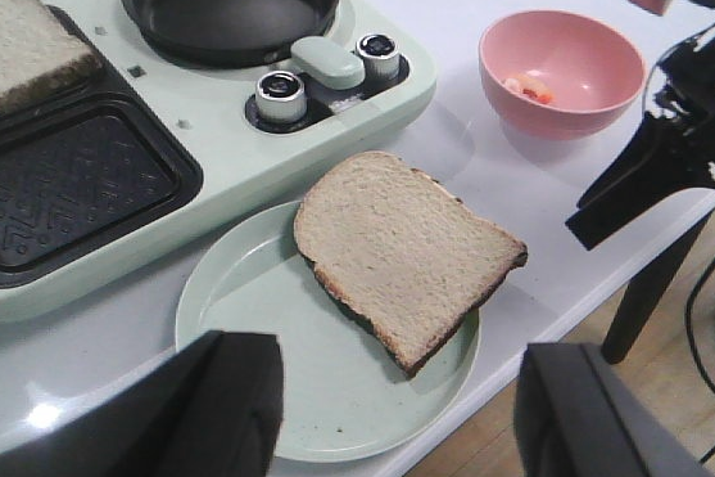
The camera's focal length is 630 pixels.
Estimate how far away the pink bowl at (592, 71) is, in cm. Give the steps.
Physical size ≈ 13.3 cm
Edges: (480, 75), (645, 75)
Size in pixels = 645 - 480 = 165 px
Distance from the camera = focal length · physical size / size in pixels = 630 · 13.3 / 165 = 50.8 cm
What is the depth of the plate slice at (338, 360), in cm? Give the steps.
Physical size ≈ 17.5 cm
Edges: (192, 271), (435, 419)
Size in pixels = √((435 - 192)² + (419 - 271)²) = 285 px
Distance from the camera = focal length · physical size / size in pixels = 630 · 17.5 / 285 = 38.7 cm
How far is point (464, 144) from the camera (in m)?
0.52
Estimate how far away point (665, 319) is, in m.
1.36
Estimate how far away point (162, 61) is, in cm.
46.1
